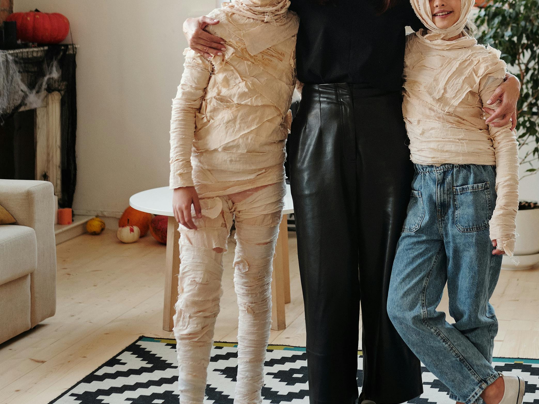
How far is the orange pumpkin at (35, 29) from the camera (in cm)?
494.9
